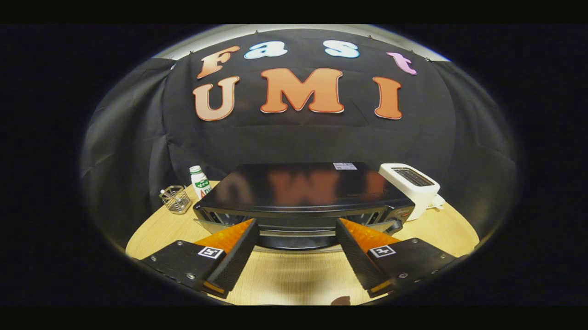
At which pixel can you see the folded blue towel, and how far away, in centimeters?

I don't see the folded blue towel anywhere in the frame.

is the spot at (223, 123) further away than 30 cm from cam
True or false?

True

